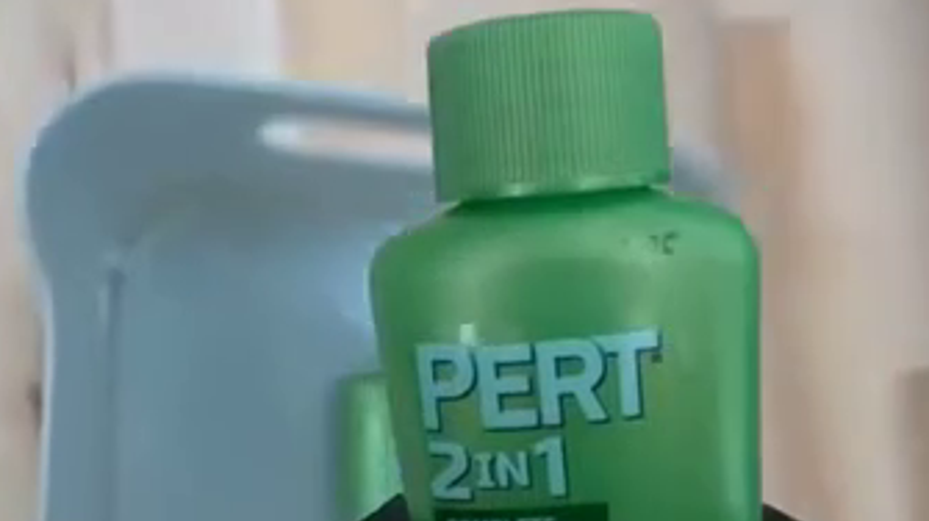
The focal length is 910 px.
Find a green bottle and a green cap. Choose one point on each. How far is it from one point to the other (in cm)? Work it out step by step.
Green bottle: at (567, 297), depth ~ 7.8 cm
Green cap: at (547, 106), depth ~ 8.2 cm
Difference across the image ~ 1.8 cm
Depth difference = 8.2 - 7.8 = 0.4 cm
Distance = sqrt(difference across the image**2 + depth difference**2) = sqrt(1.8**2 + 0.4**2) = 1.8 cm
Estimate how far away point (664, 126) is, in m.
0.088
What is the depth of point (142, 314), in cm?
23.3
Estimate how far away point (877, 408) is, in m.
0.294
